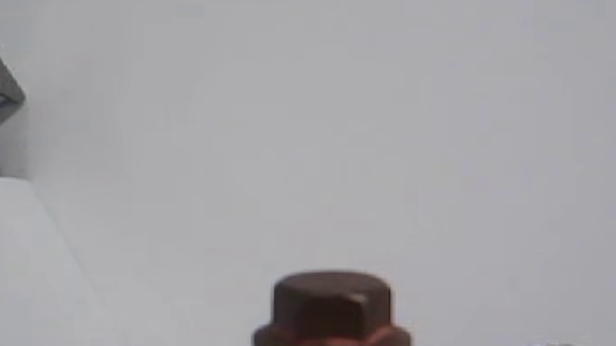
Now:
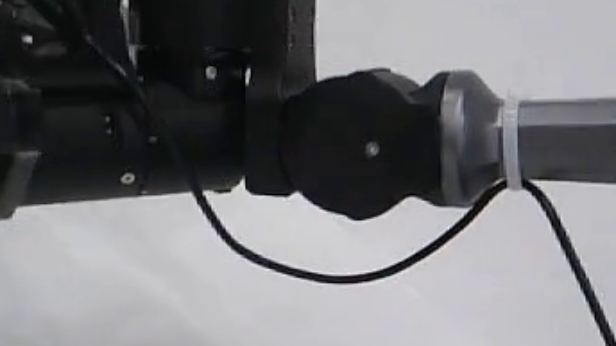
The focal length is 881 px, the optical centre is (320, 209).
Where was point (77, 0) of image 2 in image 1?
moved
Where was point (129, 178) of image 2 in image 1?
moved
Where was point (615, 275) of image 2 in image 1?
out of view
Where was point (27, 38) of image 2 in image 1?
moved
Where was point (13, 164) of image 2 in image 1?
moved
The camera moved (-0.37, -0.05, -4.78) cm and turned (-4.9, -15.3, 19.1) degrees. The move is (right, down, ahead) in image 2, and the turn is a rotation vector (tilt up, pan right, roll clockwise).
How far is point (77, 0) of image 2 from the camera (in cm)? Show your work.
Same point in image 1: it moved, so can't triangulate
Estimated depth ~ 31.4 cm
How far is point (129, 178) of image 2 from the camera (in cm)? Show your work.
Same point in image 1: it moved, so can't triangulate
Estimated depth ~ 34.3 cm
